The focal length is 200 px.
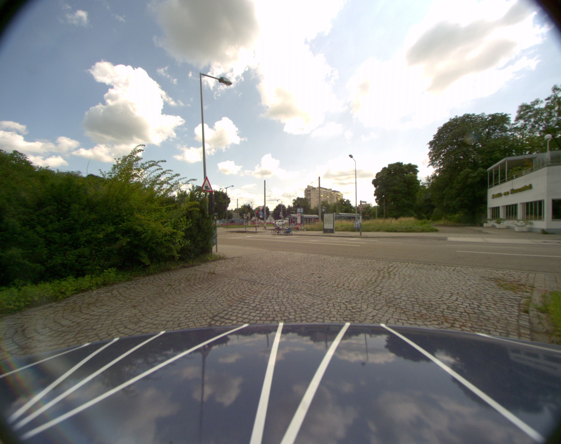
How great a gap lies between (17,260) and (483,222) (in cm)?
3580

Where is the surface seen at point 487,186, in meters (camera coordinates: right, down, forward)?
(28.71, -5.22, 27.47)

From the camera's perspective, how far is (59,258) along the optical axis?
4794 mm

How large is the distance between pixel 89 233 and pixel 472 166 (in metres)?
39.5

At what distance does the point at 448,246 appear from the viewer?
12.6 meters

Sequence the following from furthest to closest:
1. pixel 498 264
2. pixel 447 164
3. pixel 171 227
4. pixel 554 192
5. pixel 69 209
pixel 447 164 > pixel 554 192 > pixel 498 264 > pixel 171 227 > pixel 69 209

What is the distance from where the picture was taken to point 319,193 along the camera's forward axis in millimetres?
34674

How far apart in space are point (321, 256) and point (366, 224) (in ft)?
78.8

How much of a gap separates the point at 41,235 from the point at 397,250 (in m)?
13.3

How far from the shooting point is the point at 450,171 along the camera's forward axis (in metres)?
29.9

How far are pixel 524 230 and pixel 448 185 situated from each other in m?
18.2

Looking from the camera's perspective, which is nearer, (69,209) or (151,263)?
(69,209)

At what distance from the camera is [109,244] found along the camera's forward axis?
550 centimetres

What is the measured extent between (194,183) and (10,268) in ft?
16.2

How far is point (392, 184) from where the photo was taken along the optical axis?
5953 centimetres

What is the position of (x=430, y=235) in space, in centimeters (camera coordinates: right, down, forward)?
(1404, 109, 1859)

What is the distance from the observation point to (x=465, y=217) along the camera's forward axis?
3223 cm

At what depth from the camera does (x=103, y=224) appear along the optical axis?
5305mm

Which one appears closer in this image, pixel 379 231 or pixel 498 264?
pixel 498 264

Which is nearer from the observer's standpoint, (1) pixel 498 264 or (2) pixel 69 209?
(2) pixel 69 209

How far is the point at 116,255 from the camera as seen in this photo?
5651mm

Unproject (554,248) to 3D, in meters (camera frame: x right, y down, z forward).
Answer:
(15.34, 1.39, 11.09)

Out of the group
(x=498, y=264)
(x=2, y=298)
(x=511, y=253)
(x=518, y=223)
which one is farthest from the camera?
(x=518, y=223)
